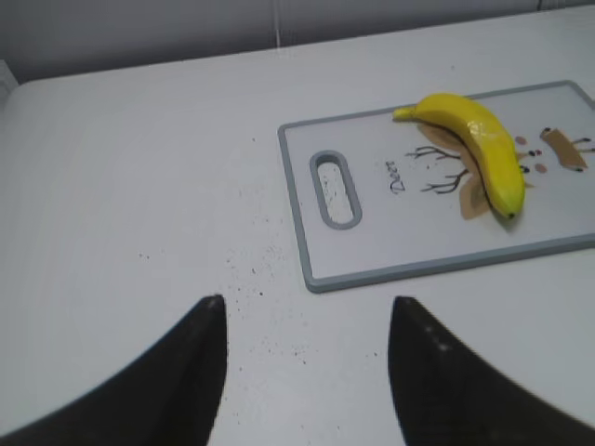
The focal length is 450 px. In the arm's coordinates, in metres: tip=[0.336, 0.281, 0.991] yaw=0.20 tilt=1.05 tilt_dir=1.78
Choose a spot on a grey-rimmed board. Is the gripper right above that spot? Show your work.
Grey-rimmed board: pixel (436, 270)
Going straight down, the gripper lands: below the picture
Gap right in the picture ≈ 0.113 m
Gap up in the picture ≈ 0.165 m
Picture right, in the arm's axes = (cos(yaw), sin(yaw)) = (cos(0.20), sin(0.20)) = (0.980, 0.199)
Picture up, in the arm's axes = (-sin(yaw), cos(yaw)) = (-0.199, 0.980)
Move = gap right × picture right + gap up × picture up = 0.113 × (0.980, 0.199) + 0.165 × (-0.199, 0.980) = (0.078, 0.184) m
Goal = tip + move = (0.336, 0.281) + (0.078, 0.184) = (0.414, 0.465) m
Distance to move = √(0.078² + 0.184²) = 0.200 m
Lined up (within 0.02 m)? 0.200 ≥ 0.02, so no
